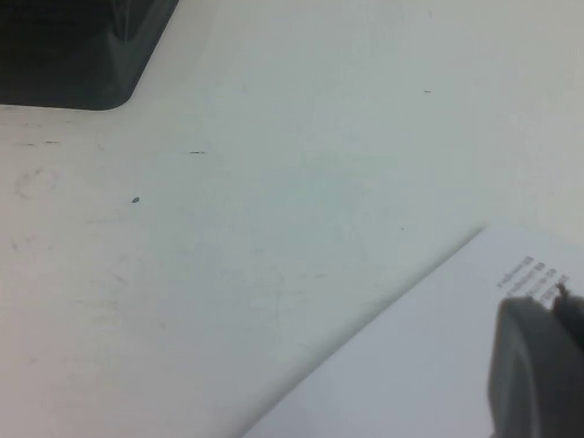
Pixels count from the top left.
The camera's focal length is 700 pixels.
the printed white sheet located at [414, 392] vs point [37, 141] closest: The printed white sheet located at [414, 392].
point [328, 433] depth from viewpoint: 236 mm.
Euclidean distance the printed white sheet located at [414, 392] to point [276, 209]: 119 mm.
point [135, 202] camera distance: 339 mm.
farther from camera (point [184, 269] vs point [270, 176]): Point [270, 176].
